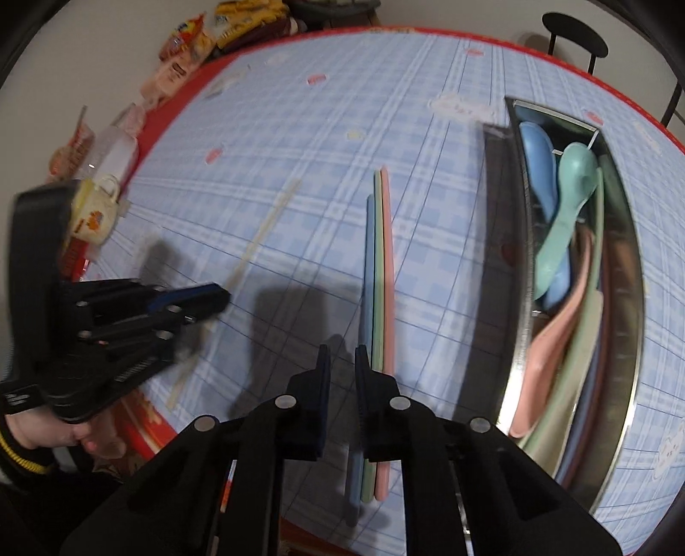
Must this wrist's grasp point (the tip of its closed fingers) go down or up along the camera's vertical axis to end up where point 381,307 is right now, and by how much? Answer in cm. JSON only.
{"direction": "up", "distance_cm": 2.3}

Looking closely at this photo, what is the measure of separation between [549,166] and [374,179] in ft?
0.46

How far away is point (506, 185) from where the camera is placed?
15.8 centimetres

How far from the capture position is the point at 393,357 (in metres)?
0.15

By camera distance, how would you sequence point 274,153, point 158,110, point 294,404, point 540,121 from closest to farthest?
point 294,404
point 540,121
point 274,153
point 158,110

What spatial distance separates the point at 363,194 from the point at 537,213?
0.13 metres

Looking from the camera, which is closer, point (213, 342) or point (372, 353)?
point (372, 353)

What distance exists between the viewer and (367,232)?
0.18 meters

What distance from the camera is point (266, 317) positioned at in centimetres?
17.8

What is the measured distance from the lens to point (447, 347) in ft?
0.46

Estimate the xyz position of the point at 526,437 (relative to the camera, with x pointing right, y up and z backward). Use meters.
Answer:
(0.100, -0.083, -0.097)

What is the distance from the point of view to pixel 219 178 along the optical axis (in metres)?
0.24

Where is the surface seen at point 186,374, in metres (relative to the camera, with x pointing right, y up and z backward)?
(-0.128, -0.075, -0.183)

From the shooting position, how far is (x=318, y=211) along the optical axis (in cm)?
19.3

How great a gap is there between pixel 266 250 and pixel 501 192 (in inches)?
7.20

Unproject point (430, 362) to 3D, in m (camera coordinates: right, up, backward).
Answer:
(0.052, -0.045, -0.141)

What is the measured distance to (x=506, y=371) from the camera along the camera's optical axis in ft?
0.33

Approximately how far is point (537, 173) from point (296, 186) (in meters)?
0.19

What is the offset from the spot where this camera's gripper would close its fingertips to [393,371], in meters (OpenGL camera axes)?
(0.029, -0.013, -0.015)

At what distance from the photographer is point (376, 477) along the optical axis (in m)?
0.12

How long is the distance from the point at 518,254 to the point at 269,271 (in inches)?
6.83

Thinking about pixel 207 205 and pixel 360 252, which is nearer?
pixel 360 252

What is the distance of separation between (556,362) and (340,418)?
0.438 ft

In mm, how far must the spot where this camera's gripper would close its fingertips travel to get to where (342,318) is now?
37

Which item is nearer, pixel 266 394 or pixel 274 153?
pixel 266 394

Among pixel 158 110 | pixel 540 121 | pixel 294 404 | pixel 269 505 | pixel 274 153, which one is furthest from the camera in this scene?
pixel 158 110

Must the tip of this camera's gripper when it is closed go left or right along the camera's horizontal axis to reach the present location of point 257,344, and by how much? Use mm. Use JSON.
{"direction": "left", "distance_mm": 59}
